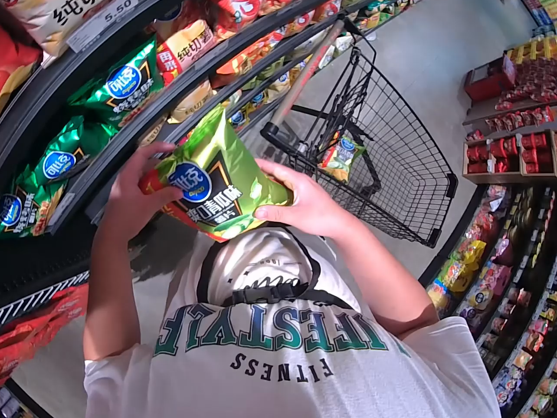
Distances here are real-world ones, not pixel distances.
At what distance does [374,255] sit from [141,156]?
33.6cm

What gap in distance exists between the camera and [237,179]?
0.311m

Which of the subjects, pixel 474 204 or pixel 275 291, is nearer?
pixel 275 291

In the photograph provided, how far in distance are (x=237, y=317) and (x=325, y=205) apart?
0.190 meters

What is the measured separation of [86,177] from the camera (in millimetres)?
435

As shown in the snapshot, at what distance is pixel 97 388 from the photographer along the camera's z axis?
22.6 centimetres

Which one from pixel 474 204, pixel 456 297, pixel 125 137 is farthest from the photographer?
pixel 474 204

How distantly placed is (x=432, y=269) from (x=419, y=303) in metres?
1.497

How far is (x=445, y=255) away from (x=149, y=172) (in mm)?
1925

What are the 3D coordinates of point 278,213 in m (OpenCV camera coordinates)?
(0.000, 0.005, 0.348)

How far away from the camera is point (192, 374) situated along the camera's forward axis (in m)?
0.207

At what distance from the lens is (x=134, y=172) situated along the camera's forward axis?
0.956 ft

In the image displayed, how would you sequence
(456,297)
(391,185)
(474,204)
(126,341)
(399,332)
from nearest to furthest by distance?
1. (126,341)
2. (399,332)
3. (391,185)
4. (456,297)
5. (474,204)

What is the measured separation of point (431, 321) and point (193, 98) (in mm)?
689

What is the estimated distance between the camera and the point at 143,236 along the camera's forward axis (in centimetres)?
120.8

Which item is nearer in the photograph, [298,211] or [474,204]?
[298,211]

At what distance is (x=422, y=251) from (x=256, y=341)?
178.1cm

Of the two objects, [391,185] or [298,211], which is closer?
[298,211]

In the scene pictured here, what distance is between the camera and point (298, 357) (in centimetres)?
23.0

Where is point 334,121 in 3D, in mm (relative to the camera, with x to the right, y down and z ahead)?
(189, -288, 834)

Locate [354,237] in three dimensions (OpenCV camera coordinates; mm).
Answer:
(108, 38, 364)

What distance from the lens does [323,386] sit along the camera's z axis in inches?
7.65

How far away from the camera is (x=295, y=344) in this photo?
249 mm
